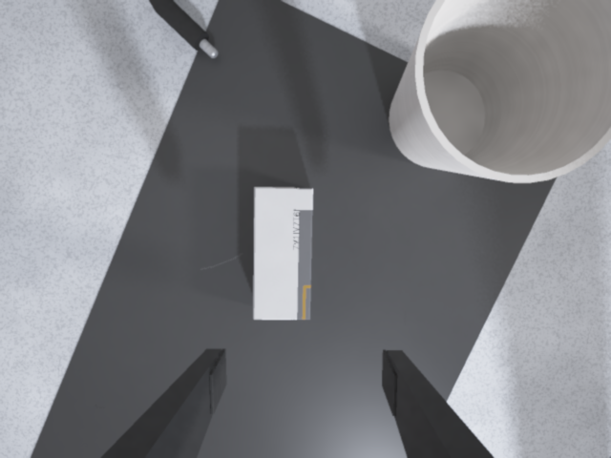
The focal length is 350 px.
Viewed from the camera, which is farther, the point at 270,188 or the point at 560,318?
the point at 560,318

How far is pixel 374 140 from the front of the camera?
0.221 meters

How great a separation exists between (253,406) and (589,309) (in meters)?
0.236

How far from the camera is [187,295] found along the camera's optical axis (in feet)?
0.740

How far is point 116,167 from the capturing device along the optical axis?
0.218 meters

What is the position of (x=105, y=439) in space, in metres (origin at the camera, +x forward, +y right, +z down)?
(0.232, -0.133, 0.140)

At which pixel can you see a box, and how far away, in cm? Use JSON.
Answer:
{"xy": [283, 253], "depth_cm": 20.1}

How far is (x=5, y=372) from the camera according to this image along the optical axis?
0.742ft

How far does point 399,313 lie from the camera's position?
0.232 meters

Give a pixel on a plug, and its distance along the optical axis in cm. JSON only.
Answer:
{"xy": [183, 26], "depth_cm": 20.0}

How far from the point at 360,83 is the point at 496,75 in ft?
0.254

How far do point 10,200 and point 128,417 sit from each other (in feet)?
0.517

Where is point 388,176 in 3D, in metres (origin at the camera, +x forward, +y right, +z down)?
(0.224, 0.053, -0.034)

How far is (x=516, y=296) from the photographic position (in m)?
0.234

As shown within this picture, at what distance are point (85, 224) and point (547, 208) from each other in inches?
11.73

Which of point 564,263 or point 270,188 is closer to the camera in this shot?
point 270,188

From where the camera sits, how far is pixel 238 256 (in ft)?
0.737

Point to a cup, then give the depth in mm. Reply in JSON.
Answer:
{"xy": [507, 88], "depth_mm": 198}

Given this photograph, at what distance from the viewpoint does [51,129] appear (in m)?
0.215
